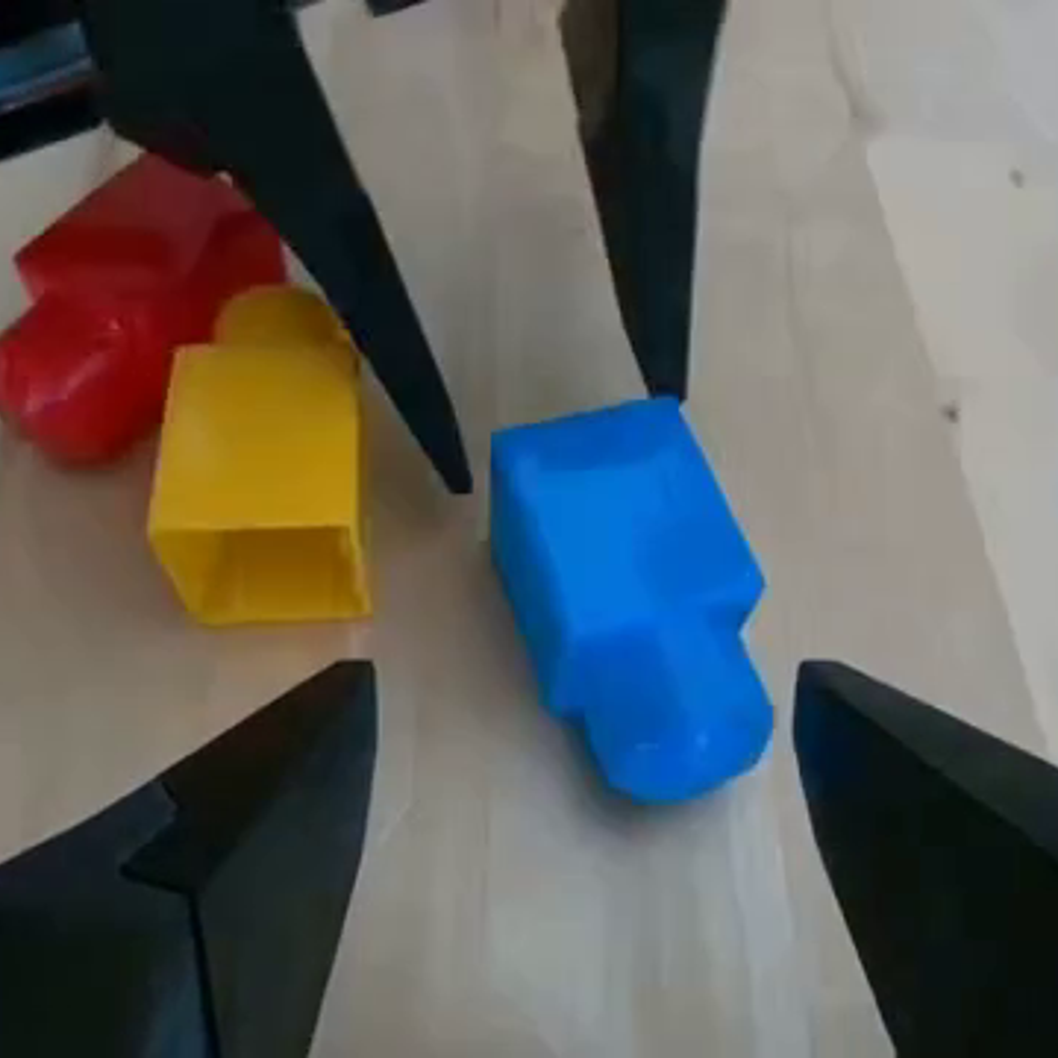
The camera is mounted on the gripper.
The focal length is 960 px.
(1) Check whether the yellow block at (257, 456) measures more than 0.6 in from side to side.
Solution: Yep.
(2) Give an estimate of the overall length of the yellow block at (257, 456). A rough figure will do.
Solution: 2 in.
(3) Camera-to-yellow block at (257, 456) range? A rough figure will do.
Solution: 6 in.
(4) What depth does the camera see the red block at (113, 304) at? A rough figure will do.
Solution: 7 in.
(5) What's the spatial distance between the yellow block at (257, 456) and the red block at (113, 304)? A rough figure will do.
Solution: 2 in.
